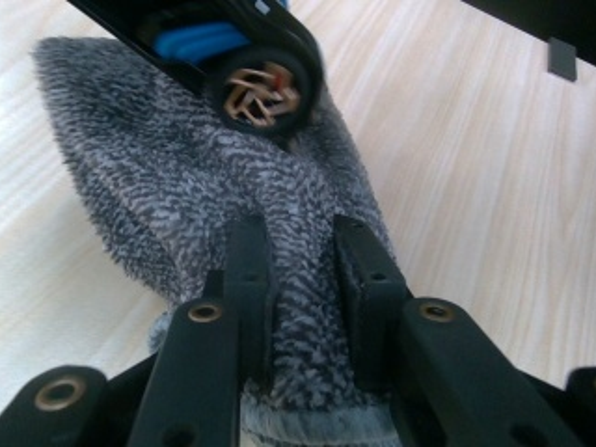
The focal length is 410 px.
Input: Depth of the spot at pixel 84,356 from the viewer? Reply in plain English.
Output: It's about 13.4cm away.
Input: If you stretched a string from the spot at pixel 2,94 straight to the spot at pixel 243,218, how long would it be? Reply in plain English.
Output: Best guess: 16.1cm.
Input: Which is farther away in this picture, the spot at pixel 248,399 or the spot at pixel 15,43? Reply in plain English.
Output: The spot at pixel 15,43.
Input: Which is more close to camera, the spot at pixel 2,94 or the spot at pixel 243,218? Reply in plain English.
Output: The nearer one is the spot at pixel 243,218.
Input: Is the spot at pixel 300,179 more distant from the camera than 4cm?
Output: Yes.
Input: Camera-to-spot at pixel 503,114 range? Reply in plain English.
Output: I'd say 27.3cm.
